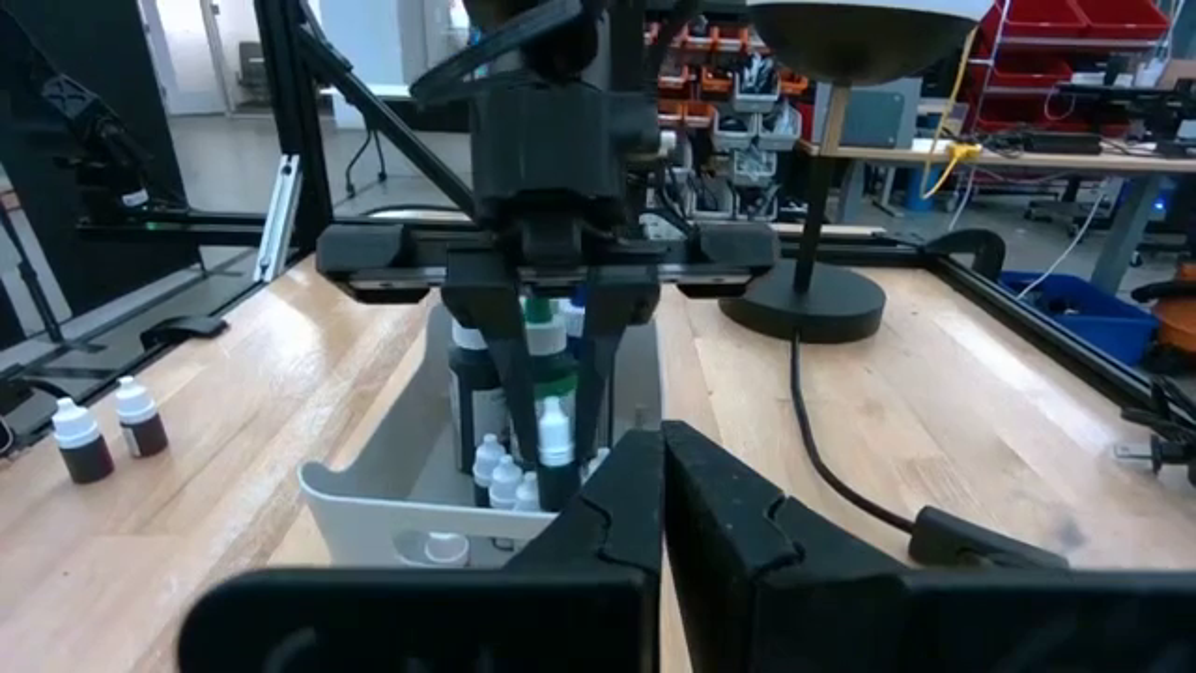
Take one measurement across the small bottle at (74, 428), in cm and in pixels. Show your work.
Physical size: about 4.8 cm
Opposite edges: (62, 398), (96, 479)
Size in the image = sqrt((96 - 62)^2 + (479 - 398)^2) = 88 px
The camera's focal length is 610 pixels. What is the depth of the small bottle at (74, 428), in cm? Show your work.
Depth = focal length * physical size / size in the image = 610 * 4.8 / 88 = 33.3 cm
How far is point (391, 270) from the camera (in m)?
0.236
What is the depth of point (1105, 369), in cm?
46.4
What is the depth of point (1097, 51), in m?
3.275
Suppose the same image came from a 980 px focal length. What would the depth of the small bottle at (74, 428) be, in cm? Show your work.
Depth = focal length * physical size / size in the image = 980 * 4.8 / 88 = 53.5 cm
